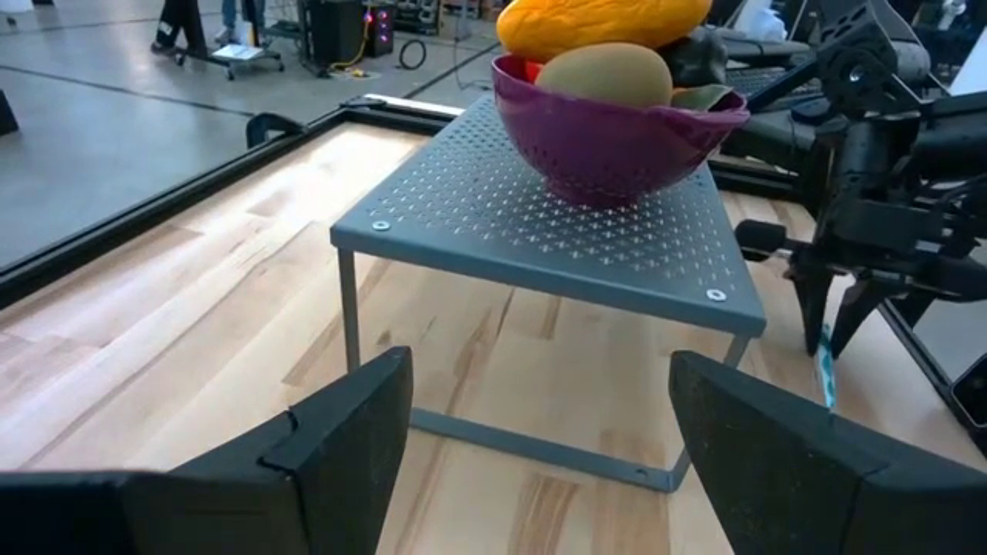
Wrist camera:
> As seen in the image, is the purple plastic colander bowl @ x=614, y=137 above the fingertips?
yep
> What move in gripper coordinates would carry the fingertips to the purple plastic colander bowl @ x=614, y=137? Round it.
5 centimetres right / 4 centimetres up / 16 centimetres forward
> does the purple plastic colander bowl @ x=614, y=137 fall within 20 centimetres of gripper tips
yep
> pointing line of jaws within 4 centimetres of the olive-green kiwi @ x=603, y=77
nope
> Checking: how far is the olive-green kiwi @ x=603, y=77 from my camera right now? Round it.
about 25 centimetres
